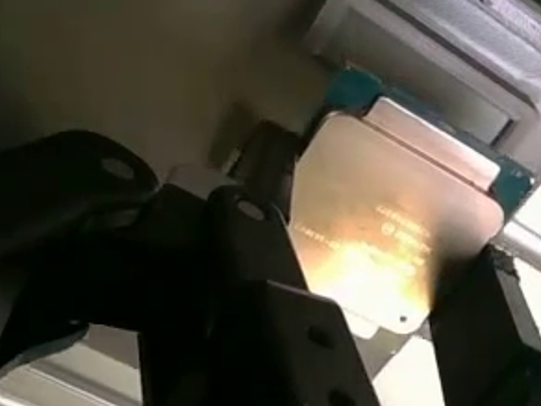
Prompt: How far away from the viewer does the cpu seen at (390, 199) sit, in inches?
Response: 5.5 inches

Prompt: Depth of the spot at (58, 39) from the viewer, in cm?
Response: 18.5 centimetres

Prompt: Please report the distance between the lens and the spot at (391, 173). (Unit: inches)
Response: 5.4 inches

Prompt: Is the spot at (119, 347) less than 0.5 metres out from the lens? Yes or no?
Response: Yes

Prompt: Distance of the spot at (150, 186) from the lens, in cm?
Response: 11.5 centimetres

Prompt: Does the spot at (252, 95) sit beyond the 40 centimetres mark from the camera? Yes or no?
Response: No

